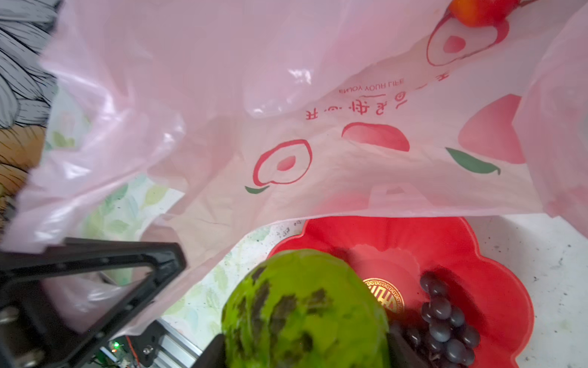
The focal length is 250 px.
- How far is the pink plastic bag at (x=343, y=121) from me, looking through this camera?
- 289 mm
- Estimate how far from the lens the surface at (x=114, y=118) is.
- 93 mm
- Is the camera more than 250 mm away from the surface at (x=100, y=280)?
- no
